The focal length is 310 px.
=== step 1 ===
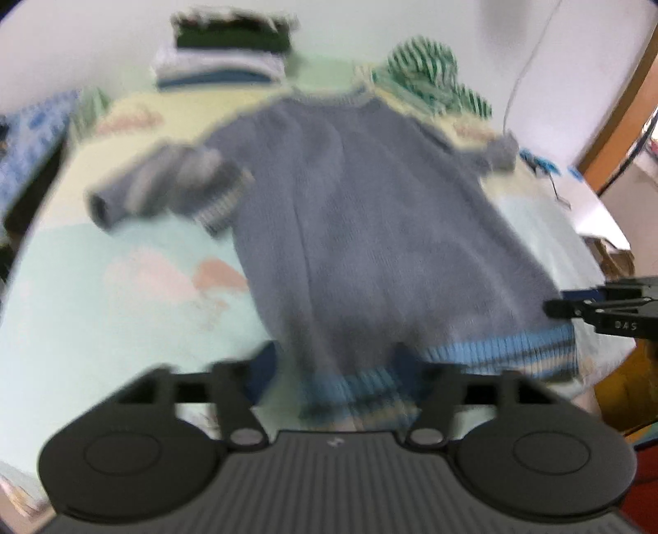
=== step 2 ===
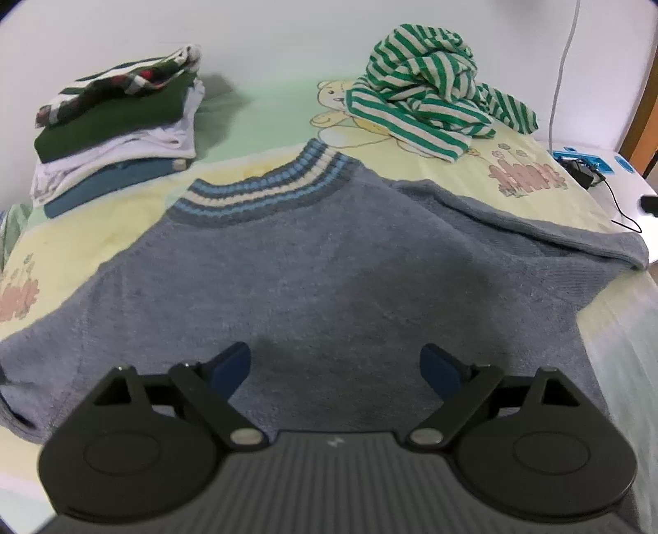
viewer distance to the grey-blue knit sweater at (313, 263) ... 8.3 in
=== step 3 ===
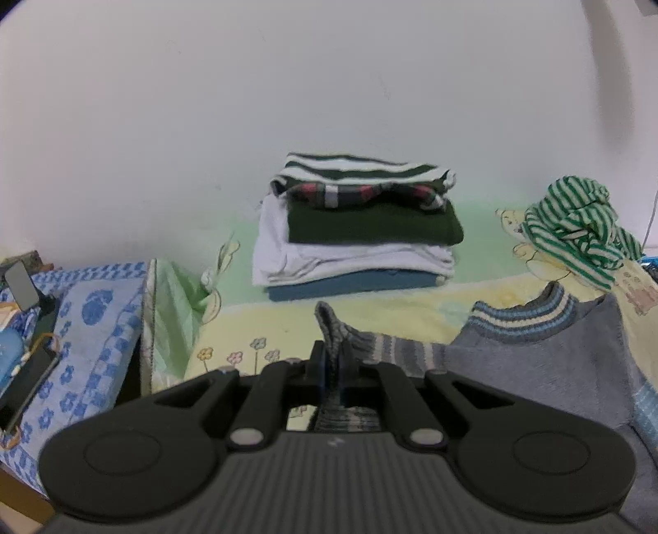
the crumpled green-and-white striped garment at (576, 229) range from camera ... 16.5 in
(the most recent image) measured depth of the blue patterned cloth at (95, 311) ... 14.7 in
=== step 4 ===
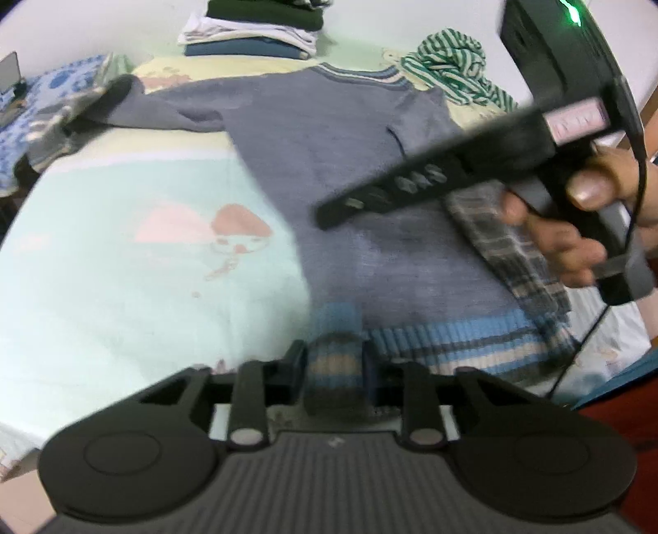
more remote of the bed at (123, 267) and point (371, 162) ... point (371, 162)
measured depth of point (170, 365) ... 5.8 in
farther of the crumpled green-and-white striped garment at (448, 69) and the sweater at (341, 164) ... the crumpled green-and-white striped garment
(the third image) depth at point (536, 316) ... 12.2 in
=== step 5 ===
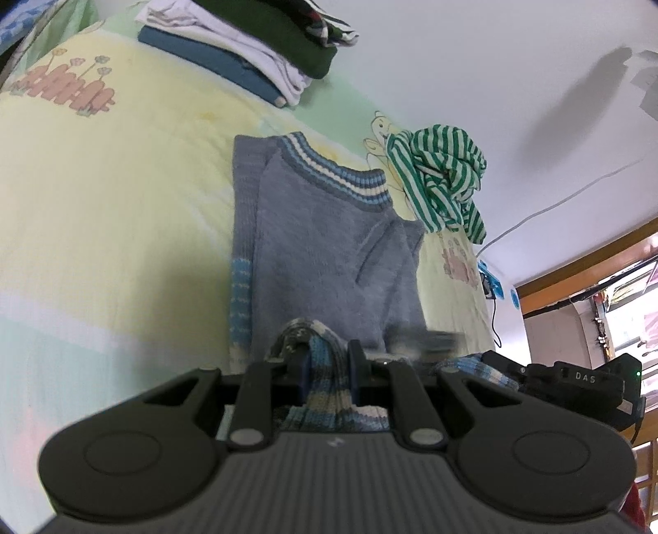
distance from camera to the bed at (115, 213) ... 6.7 in
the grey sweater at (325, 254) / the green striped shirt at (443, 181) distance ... 13.2 in
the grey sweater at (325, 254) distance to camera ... 10.7 in
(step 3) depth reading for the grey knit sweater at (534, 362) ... 10.5 in
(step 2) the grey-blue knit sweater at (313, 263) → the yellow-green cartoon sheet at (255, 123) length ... 10.5 in
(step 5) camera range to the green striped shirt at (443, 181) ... 19.7 in
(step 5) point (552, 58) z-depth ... 16.4 in
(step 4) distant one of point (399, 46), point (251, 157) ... point (399, 46)
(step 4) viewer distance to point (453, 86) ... 19.8 in
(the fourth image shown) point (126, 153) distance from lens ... 9.0 in
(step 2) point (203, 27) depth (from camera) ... 13.1 in
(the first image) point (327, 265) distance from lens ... 9.6 in
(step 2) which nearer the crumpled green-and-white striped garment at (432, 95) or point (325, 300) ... point (325, 300)
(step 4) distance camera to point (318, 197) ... 9.3 in
